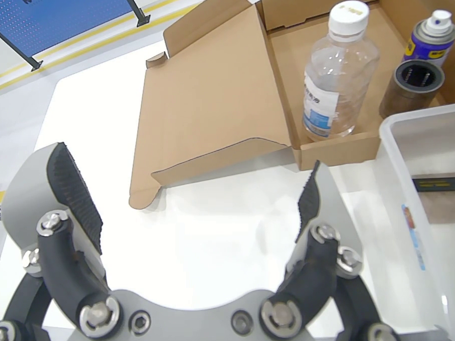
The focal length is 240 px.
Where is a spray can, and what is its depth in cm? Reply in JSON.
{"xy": [434, 35], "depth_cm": 24.8}
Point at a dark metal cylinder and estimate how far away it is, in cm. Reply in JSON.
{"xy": [416, 82], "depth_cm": 27.2}
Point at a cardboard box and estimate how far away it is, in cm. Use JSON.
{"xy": [223, 102], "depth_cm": 37.9}
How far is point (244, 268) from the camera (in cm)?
30.4
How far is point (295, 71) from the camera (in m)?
0.411
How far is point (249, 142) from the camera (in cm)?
26.9
